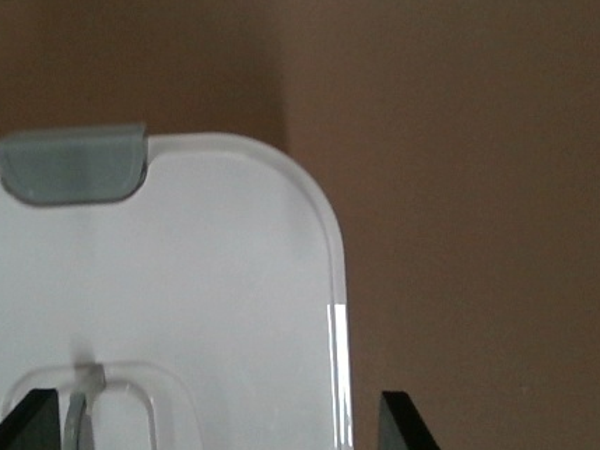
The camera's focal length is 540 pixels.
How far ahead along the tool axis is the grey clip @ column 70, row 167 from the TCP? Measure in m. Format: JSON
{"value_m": 0.074}
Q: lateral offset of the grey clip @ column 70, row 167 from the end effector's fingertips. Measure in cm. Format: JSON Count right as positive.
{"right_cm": -6.8}
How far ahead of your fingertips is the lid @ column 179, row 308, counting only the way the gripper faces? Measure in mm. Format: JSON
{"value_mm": 81}
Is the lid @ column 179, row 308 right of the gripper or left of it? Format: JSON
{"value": "left"}
